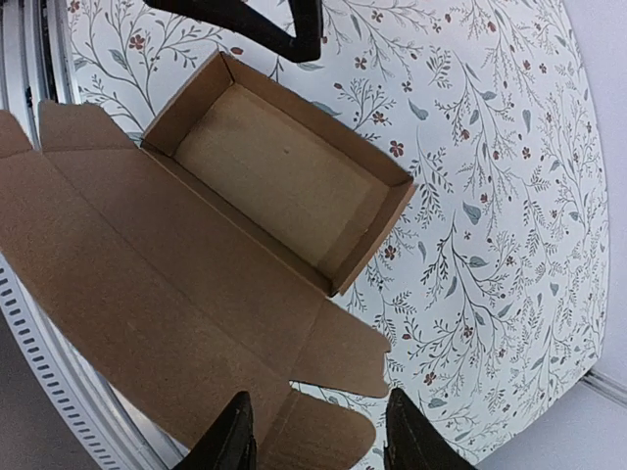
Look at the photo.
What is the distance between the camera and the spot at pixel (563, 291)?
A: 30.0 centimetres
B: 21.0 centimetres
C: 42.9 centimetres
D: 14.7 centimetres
C

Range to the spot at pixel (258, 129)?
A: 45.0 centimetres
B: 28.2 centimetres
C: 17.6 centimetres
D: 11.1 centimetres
B

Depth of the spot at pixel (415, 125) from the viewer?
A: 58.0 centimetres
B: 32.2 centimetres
B

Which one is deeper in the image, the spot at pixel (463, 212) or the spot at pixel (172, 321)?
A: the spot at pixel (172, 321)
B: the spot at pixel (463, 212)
B

